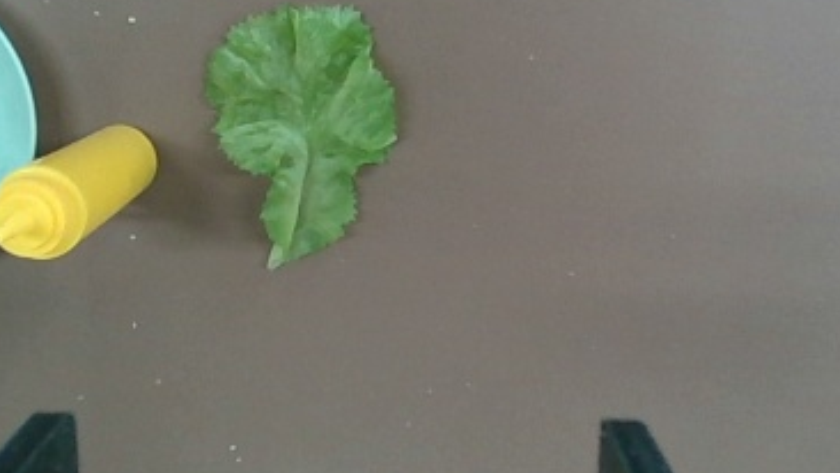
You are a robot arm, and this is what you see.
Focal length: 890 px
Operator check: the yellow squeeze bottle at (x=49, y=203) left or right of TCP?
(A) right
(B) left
(B)
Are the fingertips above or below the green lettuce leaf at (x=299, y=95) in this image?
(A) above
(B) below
(B)
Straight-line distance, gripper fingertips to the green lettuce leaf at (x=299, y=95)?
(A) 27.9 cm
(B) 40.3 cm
(B)
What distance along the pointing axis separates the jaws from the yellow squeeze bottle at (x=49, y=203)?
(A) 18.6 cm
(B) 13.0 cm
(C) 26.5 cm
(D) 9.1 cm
(C)
